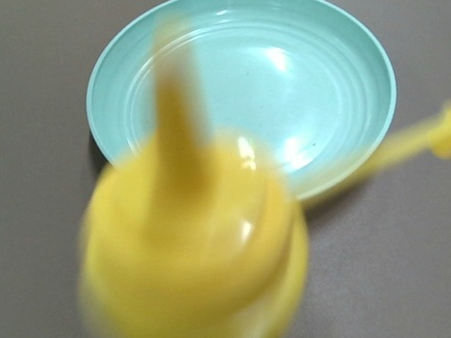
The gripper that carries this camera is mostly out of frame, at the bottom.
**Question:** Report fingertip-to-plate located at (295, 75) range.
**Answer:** about 193 millimeters

